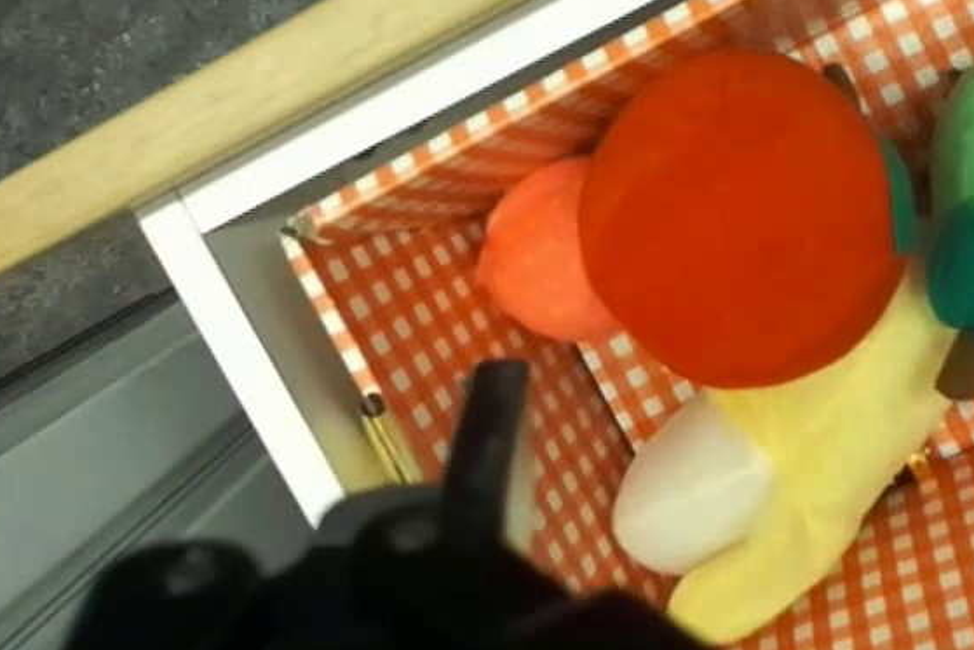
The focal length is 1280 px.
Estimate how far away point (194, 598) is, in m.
0.104
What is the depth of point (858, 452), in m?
0.343
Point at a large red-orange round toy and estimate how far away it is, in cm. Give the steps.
Position in the image: (737, 199)
Edge pixels: (628, 105), (859, 337)
Size in pixels = √((859 − 628)² + (337 − 105)²) = 327 px
Real size ≈ 7.7 cm
Distance = focal length × real size ÷ size in pixels = 1280 × 7.7 ÷ 327 = 30.1 cm
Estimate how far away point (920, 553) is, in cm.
36.1
